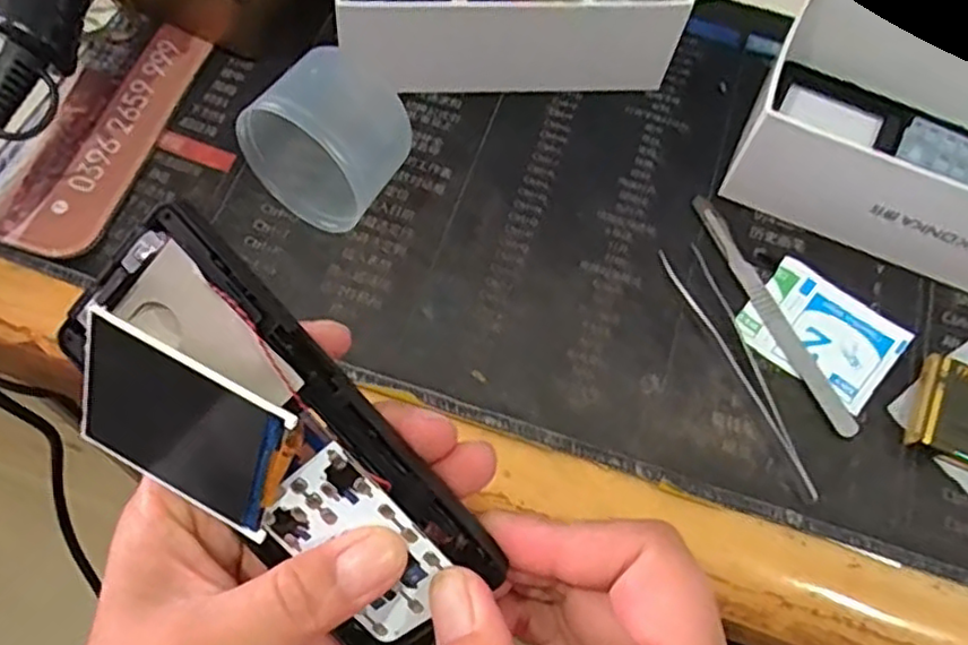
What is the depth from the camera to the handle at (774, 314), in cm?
33.7
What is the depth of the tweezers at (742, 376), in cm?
32.6
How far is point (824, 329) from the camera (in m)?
0.331
